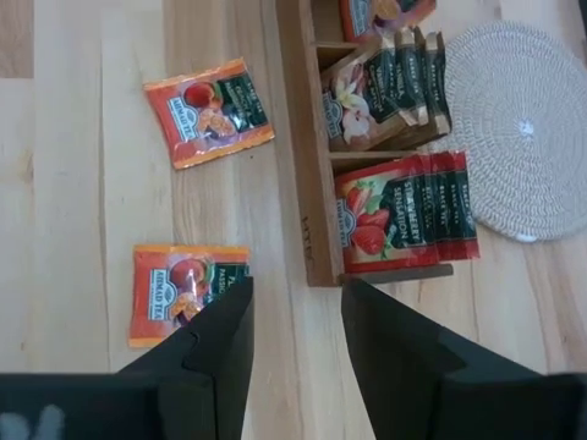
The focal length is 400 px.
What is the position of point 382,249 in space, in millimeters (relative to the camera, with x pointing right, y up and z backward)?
(54, -19, -252)

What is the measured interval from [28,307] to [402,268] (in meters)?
0.228

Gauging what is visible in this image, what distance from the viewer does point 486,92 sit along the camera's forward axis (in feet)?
1.152

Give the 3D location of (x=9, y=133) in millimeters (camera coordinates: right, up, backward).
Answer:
(-184, 56, -240)

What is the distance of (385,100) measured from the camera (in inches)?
9.85

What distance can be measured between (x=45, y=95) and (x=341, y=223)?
8.48 inches

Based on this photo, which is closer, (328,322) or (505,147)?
(328,322)

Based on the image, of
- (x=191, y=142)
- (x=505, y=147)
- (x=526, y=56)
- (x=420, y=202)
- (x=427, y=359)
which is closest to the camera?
(x=427, y=359)

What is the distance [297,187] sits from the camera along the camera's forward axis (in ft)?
0.960

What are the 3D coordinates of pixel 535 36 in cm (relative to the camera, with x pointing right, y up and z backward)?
(21.8, 16.7, -37.7)

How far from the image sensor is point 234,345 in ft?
0.231

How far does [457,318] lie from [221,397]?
0.291 metres

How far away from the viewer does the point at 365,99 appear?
265 mm

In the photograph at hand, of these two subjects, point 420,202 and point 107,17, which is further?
point 107,17

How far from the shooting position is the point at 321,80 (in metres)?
0.287

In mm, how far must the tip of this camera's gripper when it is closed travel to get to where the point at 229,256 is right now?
164

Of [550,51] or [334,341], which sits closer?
[334,341]

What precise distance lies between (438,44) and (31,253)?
286 millimetres

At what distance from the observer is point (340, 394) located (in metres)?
0.278

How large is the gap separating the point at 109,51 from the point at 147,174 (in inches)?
3.65

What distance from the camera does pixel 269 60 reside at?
0.998 ft

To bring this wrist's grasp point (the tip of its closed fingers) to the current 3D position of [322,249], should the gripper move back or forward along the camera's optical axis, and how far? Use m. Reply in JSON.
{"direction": "forward", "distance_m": 0.145}

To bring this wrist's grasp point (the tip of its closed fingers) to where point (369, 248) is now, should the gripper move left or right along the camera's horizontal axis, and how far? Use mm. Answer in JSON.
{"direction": "right", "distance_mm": 47}

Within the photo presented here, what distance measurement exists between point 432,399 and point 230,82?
0.878 ft

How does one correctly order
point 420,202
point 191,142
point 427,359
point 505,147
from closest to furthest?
1. point 427,359
2. point 420,202
3. point 191,142
4. point 505,147

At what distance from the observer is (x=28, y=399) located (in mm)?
33

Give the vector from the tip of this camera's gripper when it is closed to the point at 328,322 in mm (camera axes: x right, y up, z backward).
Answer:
(23, -53, -174)
